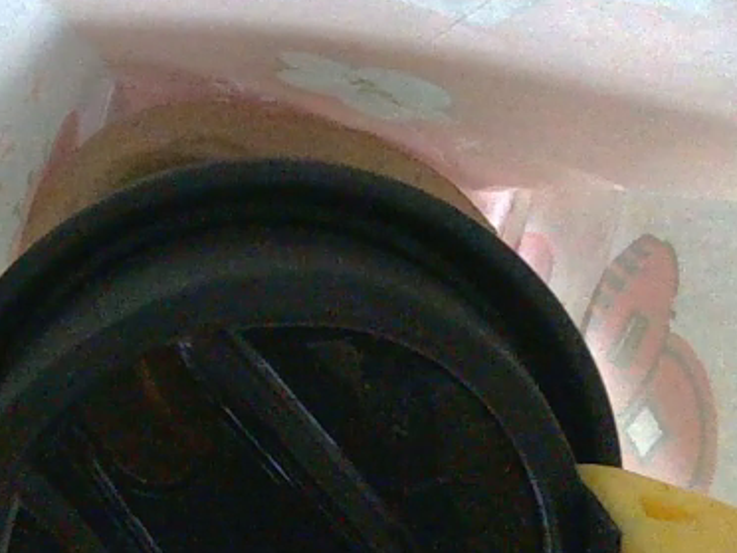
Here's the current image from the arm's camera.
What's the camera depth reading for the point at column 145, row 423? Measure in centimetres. 7.8
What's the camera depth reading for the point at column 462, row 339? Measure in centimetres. 8.0
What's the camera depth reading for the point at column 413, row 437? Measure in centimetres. 8.4
